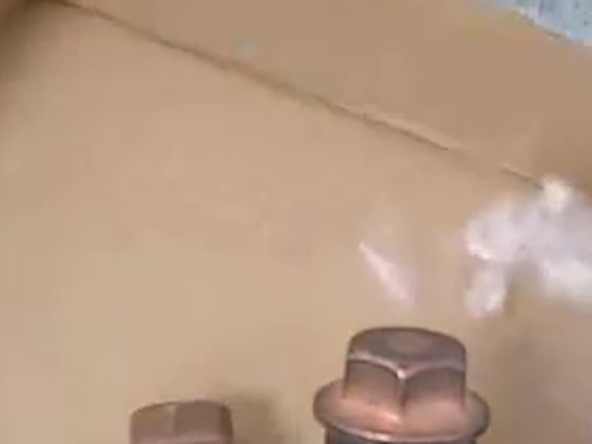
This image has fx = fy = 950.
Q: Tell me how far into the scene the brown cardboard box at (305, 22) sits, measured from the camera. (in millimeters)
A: 204 mm, roughly.
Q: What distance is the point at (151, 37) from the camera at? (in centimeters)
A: The camera is 22.8 cm from the point at (151, 37).
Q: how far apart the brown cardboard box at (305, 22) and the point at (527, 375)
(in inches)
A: 3.4 in or so.
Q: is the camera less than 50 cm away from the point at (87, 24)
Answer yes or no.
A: Yes.
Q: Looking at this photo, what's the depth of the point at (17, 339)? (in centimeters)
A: I'd estimate 19.6 cm.
